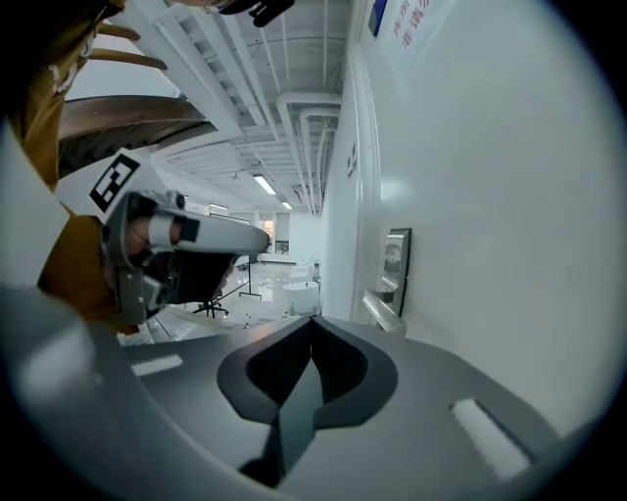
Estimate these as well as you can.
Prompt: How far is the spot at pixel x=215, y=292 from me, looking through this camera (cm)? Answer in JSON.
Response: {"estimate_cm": 12.6}

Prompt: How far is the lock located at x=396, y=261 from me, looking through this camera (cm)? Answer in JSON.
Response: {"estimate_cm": 24.7}

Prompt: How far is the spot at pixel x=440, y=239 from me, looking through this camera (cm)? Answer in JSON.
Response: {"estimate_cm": 15.2}

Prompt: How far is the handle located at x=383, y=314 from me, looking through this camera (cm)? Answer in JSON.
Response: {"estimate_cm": 17.4}

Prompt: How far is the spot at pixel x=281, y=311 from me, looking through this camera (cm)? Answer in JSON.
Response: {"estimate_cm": 251.2}

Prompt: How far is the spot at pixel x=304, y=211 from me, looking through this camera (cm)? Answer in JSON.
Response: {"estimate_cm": 386.0}

